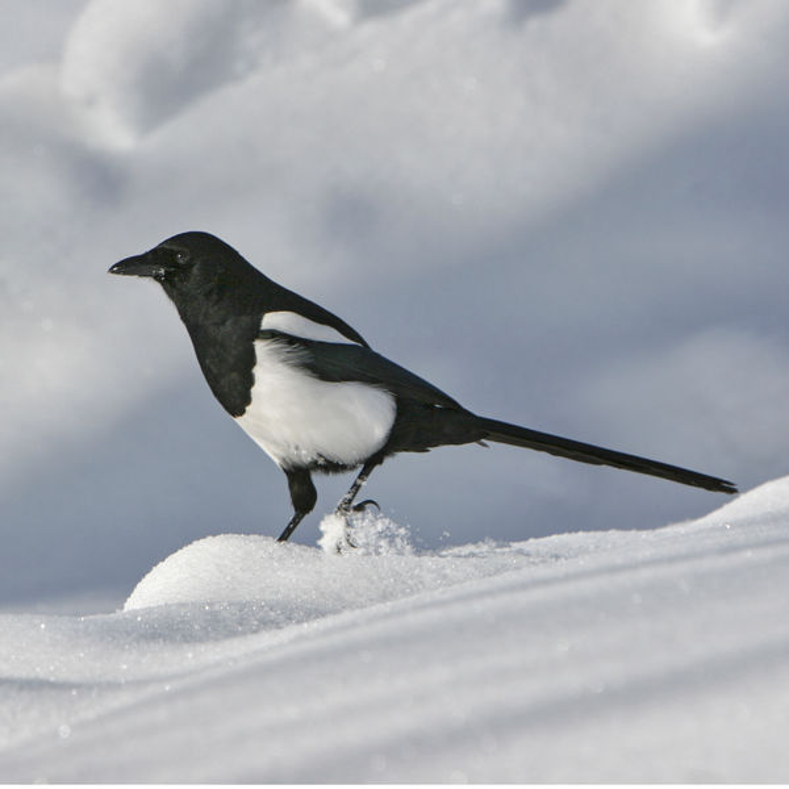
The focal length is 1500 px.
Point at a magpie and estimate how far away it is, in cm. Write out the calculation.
Position in the image: (325, 379)
Edges: (109, 268), (735, 489)
Span in pixels = sqrt((735 - 109)^2 + (489 - 268)^2) = 664 px
True span ≈ 45.5 cm
Distance from the camera = focal length * true span / span in pixels = 1500 * 45.5 / 664 = 102.8 cm
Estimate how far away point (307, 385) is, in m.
1.011
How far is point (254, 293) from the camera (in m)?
1.048
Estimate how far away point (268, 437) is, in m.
1.031
